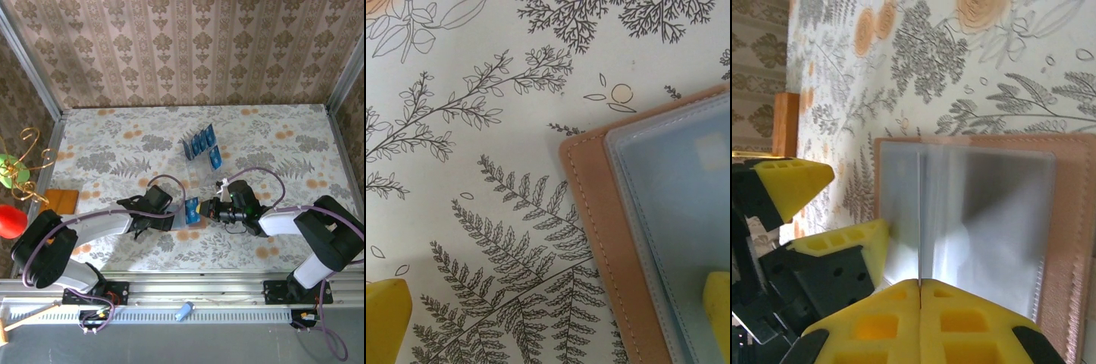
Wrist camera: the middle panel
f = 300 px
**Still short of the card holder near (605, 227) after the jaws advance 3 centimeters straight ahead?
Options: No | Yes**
No

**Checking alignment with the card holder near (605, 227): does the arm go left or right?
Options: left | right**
right

